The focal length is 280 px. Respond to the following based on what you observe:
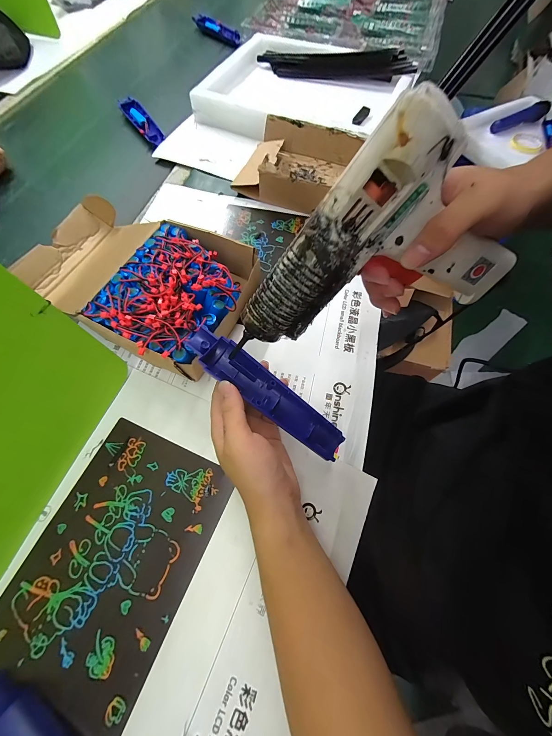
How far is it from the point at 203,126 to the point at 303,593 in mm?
706

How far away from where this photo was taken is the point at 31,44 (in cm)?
63.3

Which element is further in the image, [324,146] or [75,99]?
[75,99]

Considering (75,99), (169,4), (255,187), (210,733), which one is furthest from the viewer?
(169,4)

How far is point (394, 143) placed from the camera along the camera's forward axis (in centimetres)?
14.7

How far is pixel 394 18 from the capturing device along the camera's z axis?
0.636 meters

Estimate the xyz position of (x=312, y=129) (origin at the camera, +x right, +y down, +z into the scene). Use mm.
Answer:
(57, -384, 451)

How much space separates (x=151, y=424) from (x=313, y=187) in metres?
0.375

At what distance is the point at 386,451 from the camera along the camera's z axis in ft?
1.339

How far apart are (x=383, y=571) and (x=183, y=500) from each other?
0.279 m

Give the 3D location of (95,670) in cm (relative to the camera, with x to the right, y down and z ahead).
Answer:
(-14.2, 23.7, 22.0)

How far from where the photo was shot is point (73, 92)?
0.593 m

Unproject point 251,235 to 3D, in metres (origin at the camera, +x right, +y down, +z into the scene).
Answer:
(-0.037, -0.198, 0.417)

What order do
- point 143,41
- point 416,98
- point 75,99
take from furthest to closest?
point 143,41 > point 75,99 > point 416,98

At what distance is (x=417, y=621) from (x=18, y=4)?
1.314m

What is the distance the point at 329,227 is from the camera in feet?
0.565

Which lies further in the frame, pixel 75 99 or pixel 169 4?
pixel 169 4

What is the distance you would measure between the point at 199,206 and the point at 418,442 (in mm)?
481

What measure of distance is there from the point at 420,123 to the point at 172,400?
11.87 inches

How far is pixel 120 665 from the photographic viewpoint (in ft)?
0.729

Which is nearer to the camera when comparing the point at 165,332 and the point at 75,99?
the point at 165,332

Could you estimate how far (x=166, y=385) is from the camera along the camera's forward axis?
32.0 cm

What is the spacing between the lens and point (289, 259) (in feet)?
0.628
